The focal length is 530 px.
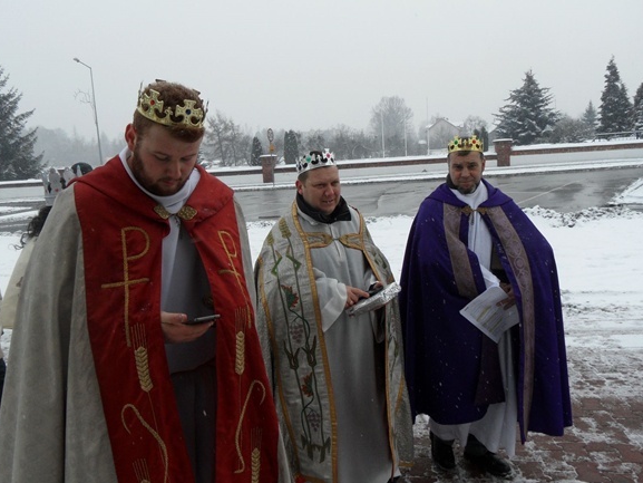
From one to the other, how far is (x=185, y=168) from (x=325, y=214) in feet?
4.69

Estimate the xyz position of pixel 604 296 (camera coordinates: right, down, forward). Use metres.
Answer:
(3.85, 0.74, 7.25)

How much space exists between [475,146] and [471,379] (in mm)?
1535

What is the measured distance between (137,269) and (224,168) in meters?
35.5

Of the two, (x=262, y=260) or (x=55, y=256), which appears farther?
(x=262, y=260)

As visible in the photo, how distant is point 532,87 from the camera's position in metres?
39.4

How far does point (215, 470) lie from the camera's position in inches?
80.2

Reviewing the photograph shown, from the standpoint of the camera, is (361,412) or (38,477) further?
(361,412)

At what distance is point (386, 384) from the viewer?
3.19 metres

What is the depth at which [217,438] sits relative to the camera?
2001 millimetres

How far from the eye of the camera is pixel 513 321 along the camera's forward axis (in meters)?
3.51

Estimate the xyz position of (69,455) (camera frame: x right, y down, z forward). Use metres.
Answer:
(-0.83, 0.71, 1.73)

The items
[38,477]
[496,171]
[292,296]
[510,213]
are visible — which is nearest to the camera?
[38,477]

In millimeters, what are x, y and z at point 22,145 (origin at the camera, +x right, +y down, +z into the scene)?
(-22408, -7190, 39164)

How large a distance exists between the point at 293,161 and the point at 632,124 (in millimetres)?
27776

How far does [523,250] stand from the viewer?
3.46 m

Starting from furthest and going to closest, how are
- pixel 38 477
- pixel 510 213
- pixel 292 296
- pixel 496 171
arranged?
pixel 496 171 > pixel 510 213 > pixel 292 296 > pixel 38 477

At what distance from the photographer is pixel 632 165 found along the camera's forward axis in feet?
87.0

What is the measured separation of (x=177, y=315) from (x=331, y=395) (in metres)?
1.52

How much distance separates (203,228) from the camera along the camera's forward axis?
2.03 m

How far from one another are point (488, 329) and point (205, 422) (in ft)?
6.72

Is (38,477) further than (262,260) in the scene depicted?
No

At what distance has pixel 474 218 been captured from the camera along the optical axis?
3.56 metres
